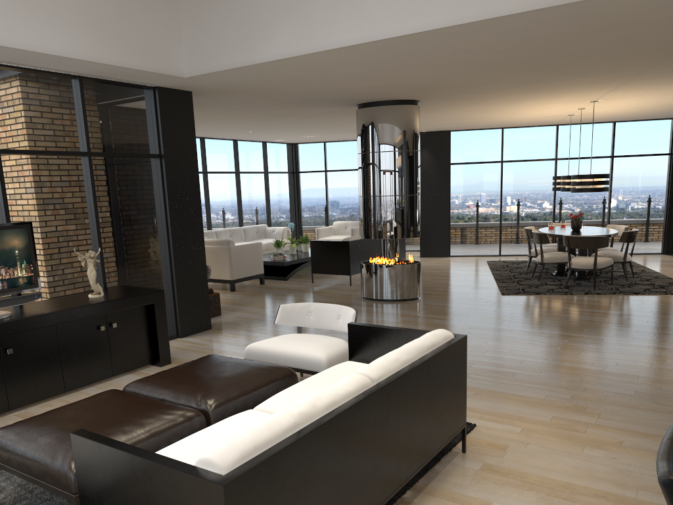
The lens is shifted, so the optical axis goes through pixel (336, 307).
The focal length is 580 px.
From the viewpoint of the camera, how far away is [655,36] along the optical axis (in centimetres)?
473

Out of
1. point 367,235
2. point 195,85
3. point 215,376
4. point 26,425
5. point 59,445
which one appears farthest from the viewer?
point 367,235

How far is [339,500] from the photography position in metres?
2.36

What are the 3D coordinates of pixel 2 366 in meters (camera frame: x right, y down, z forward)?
(-2.54, 0.44, 4.41)

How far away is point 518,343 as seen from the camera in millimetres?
5925

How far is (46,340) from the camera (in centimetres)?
468

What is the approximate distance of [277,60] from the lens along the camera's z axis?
5102 mm

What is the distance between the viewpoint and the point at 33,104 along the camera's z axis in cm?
513

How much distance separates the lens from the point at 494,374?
501 centimetres

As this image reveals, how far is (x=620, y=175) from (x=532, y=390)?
30.4ft

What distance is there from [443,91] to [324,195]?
7.61 meters

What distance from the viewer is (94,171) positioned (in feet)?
18.7

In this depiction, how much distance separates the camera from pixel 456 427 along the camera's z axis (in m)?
3.40

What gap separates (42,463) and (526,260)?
10.7m

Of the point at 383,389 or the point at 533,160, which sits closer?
the point at 383,389

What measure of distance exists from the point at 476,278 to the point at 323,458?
324 inches

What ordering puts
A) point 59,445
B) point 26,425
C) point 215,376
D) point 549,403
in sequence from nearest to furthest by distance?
point 59,445 < point 26,425 < point 215,376 < point 549,403

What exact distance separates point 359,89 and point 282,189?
7.74m

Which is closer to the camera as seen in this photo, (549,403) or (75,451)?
(75,451)

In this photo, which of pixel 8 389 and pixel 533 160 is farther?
pixel 533 160

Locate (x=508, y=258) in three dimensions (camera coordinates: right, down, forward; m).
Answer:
(3.70, -1.08, 12.50)

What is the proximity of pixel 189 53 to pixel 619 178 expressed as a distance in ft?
32.0

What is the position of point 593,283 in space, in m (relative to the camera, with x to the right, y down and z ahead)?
(3.77, -0.36, 8.51)
